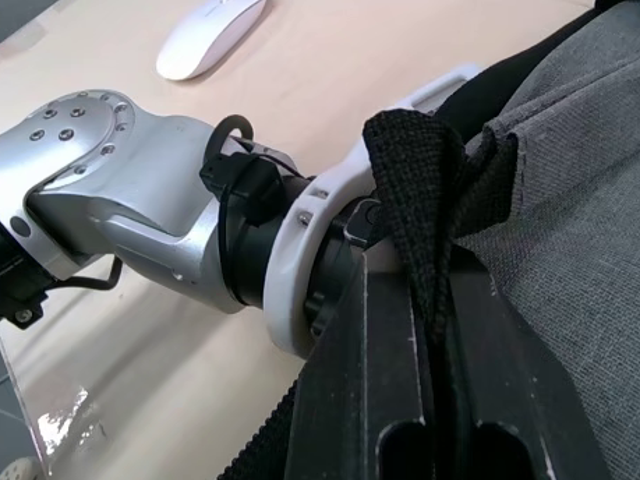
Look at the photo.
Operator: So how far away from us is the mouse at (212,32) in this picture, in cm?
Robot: I'd say 44.1 centimeters.
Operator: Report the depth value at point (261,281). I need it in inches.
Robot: The camera is 7.1 inches from point (261,281).
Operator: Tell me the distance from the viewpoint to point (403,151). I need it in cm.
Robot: Estimated at 8.3 centimeters.
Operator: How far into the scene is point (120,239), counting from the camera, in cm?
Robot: The depth is 20.0 centimeters.
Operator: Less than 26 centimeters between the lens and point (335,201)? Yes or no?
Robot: yes
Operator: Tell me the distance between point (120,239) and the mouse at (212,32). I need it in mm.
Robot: 294 millimeters
